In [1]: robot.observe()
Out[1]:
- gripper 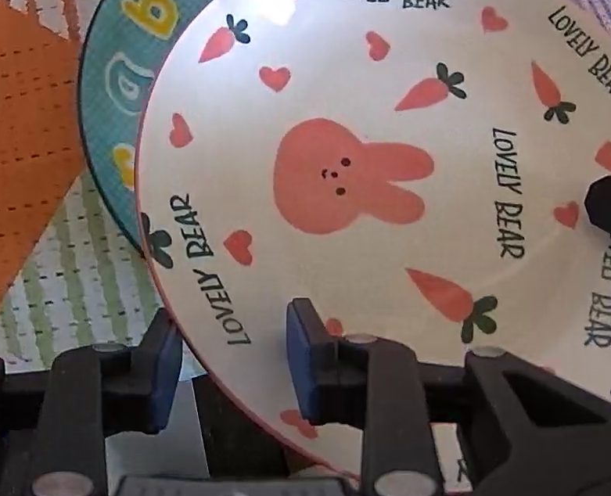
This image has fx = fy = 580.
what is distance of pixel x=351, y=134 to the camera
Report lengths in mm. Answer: I'd estimate 201 millimeters.
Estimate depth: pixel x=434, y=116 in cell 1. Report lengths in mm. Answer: I'd estimate 209 millimeters.
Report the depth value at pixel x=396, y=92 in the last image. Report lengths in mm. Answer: 208 millimeters, roughly.
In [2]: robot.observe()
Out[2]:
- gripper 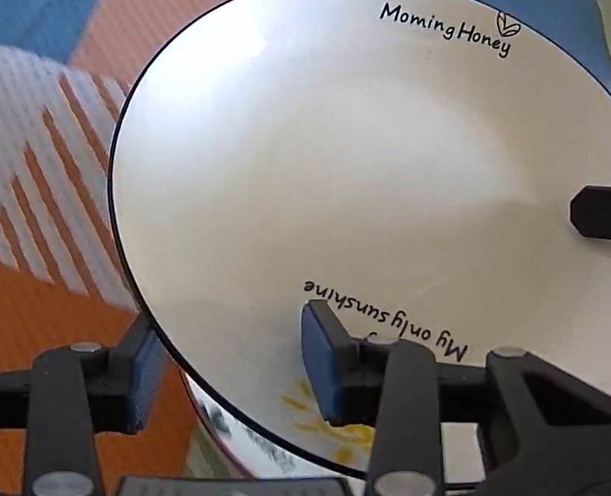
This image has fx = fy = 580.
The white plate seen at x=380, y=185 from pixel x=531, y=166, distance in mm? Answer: Somewhere around 60 millimeters.
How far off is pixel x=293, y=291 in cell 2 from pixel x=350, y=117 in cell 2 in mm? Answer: It's about 64 millimeters.
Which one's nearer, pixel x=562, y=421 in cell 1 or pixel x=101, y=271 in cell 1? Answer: Should be pixel x=562, y=421 in cell 1.
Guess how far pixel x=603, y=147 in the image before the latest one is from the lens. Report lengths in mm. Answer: 204 millimeters.
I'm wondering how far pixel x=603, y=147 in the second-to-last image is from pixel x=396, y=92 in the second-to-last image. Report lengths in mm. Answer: I'd say 85 millimeters.
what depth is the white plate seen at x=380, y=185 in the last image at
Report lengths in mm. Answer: 190 millimeters, roughly.
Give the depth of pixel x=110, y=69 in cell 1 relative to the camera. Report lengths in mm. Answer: Roughly 208 millimeters.
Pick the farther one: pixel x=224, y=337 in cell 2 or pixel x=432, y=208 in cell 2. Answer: My answer is pixel x=432, y=208 in cell 2.
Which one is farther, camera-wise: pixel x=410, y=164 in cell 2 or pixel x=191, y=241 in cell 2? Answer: I'd go with pixel x=410, y=164 in cell 2.
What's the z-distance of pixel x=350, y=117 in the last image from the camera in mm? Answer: 194 millimeters, roughly.
